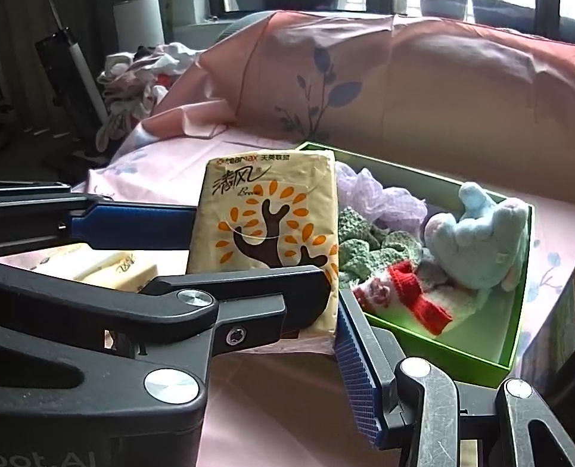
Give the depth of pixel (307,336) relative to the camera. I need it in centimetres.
10.6
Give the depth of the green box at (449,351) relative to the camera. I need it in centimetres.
19.8
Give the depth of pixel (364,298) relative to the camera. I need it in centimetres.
23.4
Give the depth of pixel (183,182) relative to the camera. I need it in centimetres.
49.1
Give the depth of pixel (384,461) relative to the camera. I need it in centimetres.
20.6
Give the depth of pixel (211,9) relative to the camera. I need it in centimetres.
124.3
